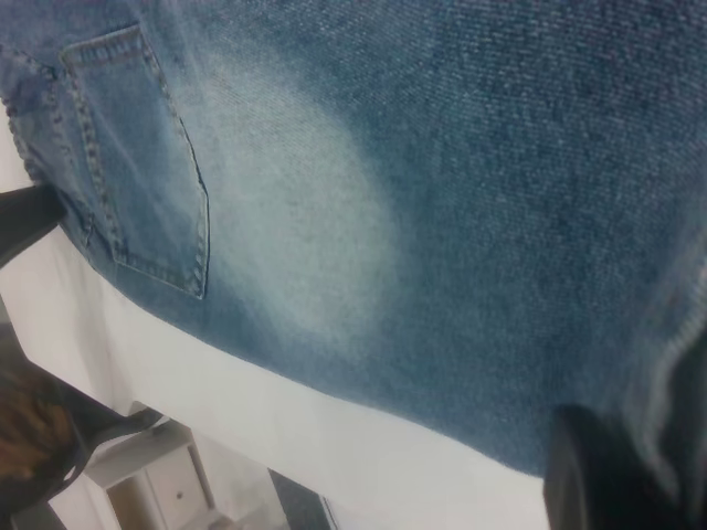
The distance between the lens and the spot at 521,192 is 14 cm.
In camera coordinates, the spot at 566,398 has a depth of 15 cm.
Straight-line distance, the spot at 644,168 to the spot at 316,168: 9 cm.
Of the spot at 316,168 and the spot at 486,361, the camera is farther from the spot at 316,168.
Measured from the camera, the closer of the spot at 495,364 and the spot at 611,135 is the spot at 611,135.
In this image, the depth of the spot at 644,168 is roughly 12 cm.
The actual distance between the spot at 611,135 and the spot at 495,364 is close to 6 cm.
